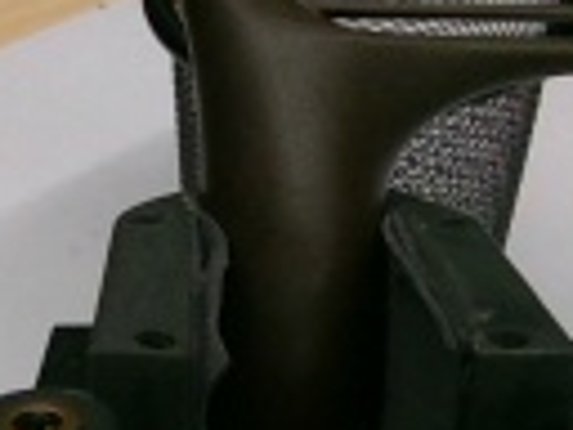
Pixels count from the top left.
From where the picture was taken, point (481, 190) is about 21.1 cm away.
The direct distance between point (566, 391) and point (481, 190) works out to 13.5 cm.
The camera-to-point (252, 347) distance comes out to 10.0 cm.
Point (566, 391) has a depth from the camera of 7.9 cm.
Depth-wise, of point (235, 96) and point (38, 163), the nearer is point (235, 96).
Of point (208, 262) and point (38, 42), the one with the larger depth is point (38, 42).
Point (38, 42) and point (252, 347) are 28.9 cm apart.
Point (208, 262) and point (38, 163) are 22.9 cm apart.
